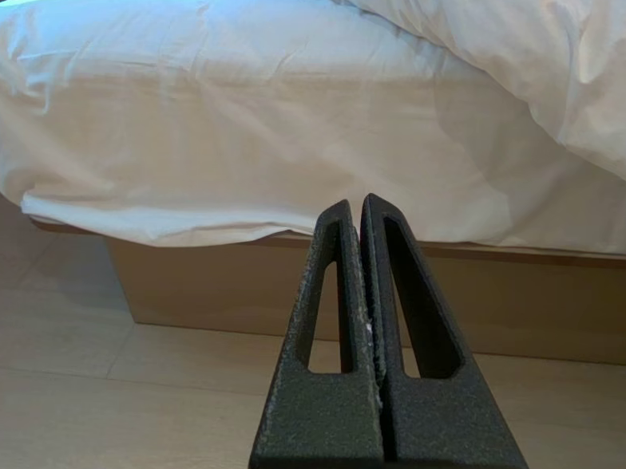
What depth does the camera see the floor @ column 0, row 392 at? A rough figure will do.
In this image, the depth of the floor @ column 0, row 392 is roughly 90 centimetres.
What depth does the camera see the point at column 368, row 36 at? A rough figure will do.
In this image, the depth of the point at column 368, row 36 is roughly 62 centimetres.
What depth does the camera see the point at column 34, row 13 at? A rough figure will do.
In this image, the depth of the point at column 34, row 13 is roughly 72 centimetres.
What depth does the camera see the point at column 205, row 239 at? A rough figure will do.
In this image, the depth of the point at column 205, row 239 is roughly 73 centimetres.
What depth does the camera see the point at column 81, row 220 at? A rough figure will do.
In this image, the depth of the point at column 81, row 220 is roughly 75 centimetres.
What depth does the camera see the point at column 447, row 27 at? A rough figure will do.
In this image, the depth of the point at column 447, row 27 is roughly 54 centimetres.
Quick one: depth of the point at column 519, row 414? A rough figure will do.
Measured from the camera, the point at column 519, row 414 is 84 centimetres away.
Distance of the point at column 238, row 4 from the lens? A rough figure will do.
The camera is separated from the point at column 238, row 4 by 70 centimetres.
